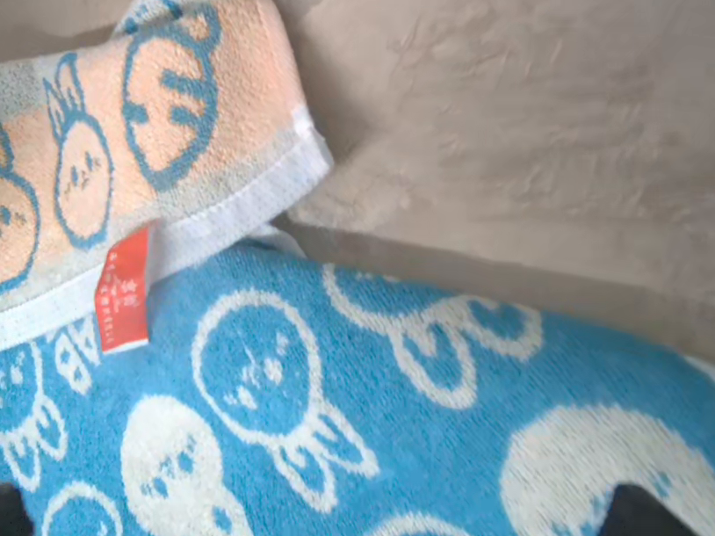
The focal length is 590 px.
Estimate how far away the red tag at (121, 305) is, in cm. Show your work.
Real size ~ 3.6 cm
Endpoints: (120, 350), (123, 240)
Size in pixels = sqrt((123 - 120)**2 + (350 - 240)**2) = 110 px
Distance = focal length * real size / size in pixels = 590 * 3.6 / 110 = 19.3 cm
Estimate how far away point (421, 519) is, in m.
0.169
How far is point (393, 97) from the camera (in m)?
0.188
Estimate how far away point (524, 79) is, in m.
0.168
